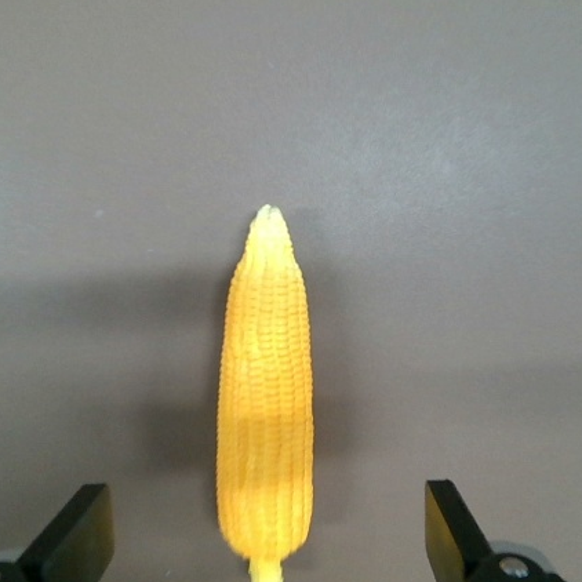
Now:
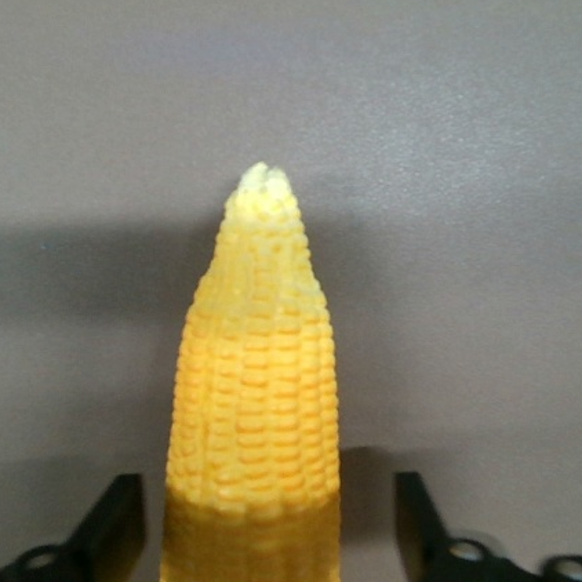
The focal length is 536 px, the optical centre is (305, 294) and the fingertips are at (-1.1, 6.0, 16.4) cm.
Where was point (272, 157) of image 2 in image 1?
[273, 201]
